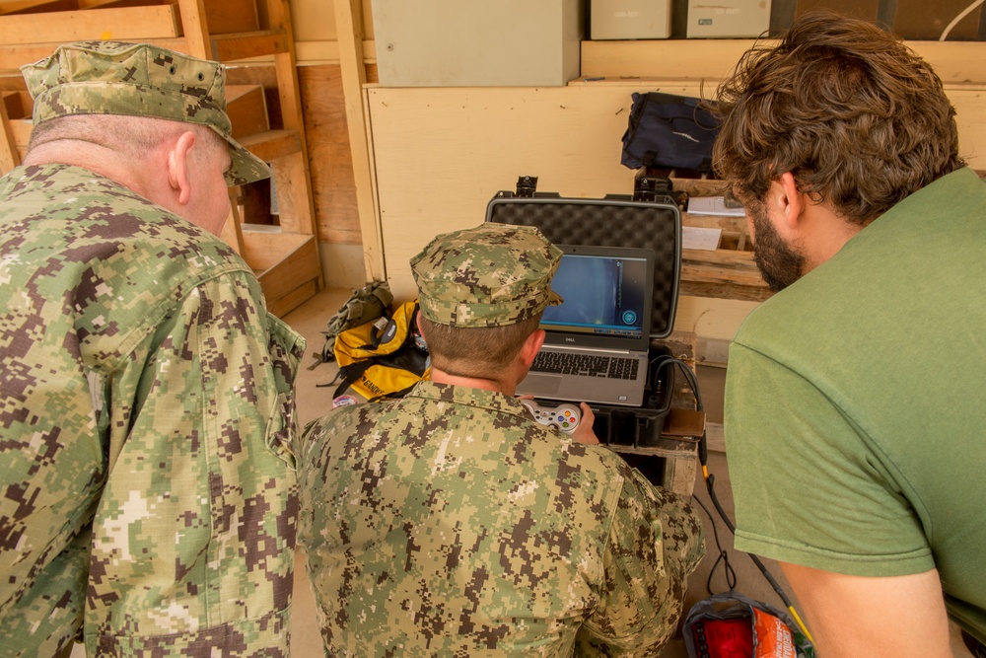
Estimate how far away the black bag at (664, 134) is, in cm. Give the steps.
Opposite edges: (624, 134), (717, 134)
Real size ≈ 33.1 cm
Size in the image = 717 - 624 = 93 px
Focal length ≈ 700 px
Distance from the camera = focal length * real size / size in the image = 700 * 33.1 / 93 = 249.1 cm
